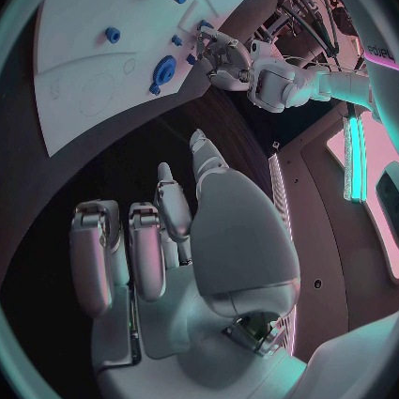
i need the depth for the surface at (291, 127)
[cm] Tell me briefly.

The distance between the lens and the surface at (291, 127) is 211.1 cm.

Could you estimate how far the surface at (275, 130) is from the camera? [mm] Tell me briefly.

In camera coordinates, the surface at (275, 130) has a depth of 2244 mm.

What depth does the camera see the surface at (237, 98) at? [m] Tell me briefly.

The distance between the lens and the surface at (237, 98) is 2.154 m.

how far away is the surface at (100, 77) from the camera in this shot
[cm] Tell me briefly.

Along the camera's viewing axis, the surface at (100, 77) is 10.7 cm out.

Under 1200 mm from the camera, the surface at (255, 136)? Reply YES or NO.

NO.

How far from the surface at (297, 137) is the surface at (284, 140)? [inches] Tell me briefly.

The surface at (297, 137) lies at a distance from the surface at (284, 140) of about 11.5 in.

